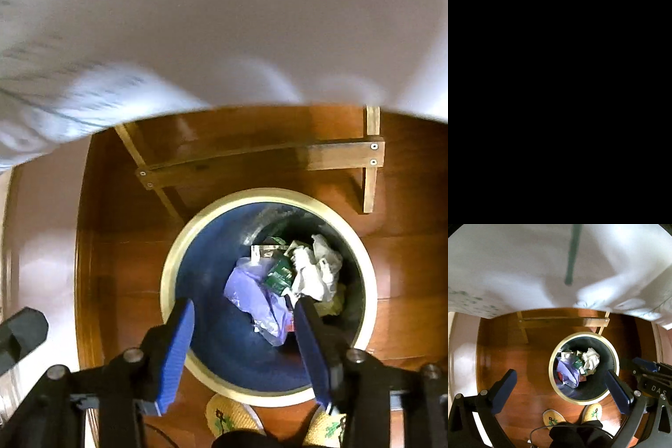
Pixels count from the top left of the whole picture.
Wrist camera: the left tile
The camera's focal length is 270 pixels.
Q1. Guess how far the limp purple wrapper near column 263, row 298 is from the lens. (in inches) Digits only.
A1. 15.3

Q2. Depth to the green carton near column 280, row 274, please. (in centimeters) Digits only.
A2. 37.0

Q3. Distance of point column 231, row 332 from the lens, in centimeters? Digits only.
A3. 37.5

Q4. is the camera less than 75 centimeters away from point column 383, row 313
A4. yep

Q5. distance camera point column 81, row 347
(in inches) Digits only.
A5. 22.9

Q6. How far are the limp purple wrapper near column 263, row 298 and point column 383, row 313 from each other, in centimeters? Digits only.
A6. 22.8

